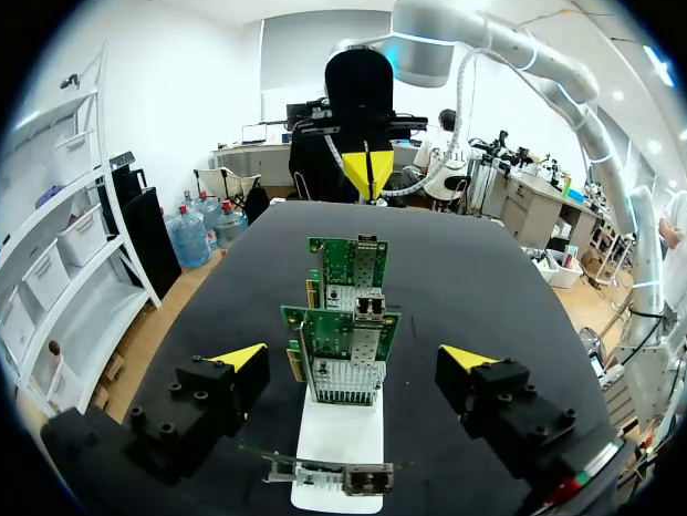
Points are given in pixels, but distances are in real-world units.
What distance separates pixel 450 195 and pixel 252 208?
182.3 centimetres

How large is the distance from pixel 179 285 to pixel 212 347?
1.555 meters

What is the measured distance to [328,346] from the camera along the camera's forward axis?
137mm

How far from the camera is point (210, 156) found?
215.6 centimetres

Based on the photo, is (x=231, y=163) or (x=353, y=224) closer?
(x=353, y=224)

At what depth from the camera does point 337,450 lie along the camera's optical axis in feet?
0.529

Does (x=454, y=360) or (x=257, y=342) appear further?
(x=257, y=342)

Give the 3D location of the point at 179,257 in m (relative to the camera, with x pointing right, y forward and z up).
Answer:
(-1.311, 1.529, 0.012)

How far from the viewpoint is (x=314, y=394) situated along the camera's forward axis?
0.182 m

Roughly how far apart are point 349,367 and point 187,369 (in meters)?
0.111

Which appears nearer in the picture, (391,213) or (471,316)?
(471,316)

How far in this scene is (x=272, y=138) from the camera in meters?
2.329

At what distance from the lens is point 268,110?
255.5 centimetres

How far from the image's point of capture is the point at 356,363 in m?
0.137

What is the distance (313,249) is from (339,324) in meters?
0.079

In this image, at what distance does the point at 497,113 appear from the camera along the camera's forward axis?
2.051m

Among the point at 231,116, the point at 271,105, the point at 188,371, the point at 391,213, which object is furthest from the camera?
the point at 271,105

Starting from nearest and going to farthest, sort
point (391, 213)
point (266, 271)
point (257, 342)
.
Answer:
point (257, 342)
point (266, 271)
point (391, 213)

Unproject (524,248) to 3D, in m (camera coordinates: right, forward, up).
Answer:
(1.544, 1.545, 0.090)

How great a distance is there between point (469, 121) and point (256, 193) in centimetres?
265.4

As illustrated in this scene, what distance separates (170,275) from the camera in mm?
1379

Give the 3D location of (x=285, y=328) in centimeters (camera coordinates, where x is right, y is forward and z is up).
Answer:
(-7.6, 29.0, -9.2)

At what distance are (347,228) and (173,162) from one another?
2.107 m
